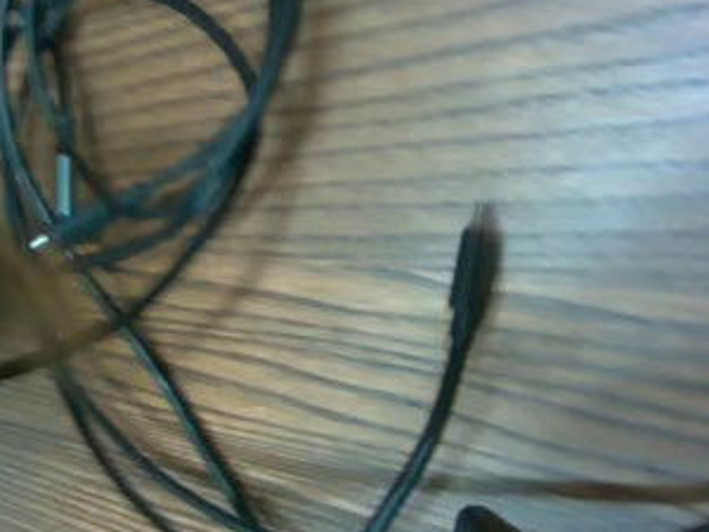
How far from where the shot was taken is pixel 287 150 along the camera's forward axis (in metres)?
0.23

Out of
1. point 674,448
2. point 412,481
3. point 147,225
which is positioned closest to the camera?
point 674,448

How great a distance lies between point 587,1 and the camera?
0.665ft

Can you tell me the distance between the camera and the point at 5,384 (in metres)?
0.29

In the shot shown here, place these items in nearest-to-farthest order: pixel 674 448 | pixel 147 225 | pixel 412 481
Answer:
pixel 674 448 → pixel 412 481 → pixel 147 225

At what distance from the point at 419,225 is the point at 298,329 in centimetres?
4.9

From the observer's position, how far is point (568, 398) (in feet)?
0.69

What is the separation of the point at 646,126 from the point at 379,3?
0.254ft

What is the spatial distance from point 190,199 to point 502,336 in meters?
0.11

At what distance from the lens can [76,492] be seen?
0.904 feet

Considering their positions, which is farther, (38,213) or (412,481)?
(38,213)

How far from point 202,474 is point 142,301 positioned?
0.203ft

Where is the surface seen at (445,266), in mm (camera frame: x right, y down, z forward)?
(24, 0, 220)

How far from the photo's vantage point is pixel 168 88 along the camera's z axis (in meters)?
0.25

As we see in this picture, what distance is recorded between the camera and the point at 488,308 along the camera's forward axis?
0.708 feet

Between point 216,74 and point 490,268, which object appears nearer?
point 490,268

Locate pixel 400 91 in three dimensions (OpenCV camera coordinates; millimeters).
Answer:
(12, -49, 221)

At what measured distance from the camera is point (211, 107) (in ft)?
0.80

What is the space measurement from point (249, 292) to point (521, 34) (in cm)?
10.7

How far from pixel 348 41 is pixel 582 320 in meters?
0.10

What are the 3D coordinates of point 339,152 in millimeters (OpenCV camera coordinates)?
(-5, -33, 229)

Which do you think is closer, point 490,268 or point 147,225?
point 490,268

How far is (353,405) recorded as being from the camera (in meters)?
0.23
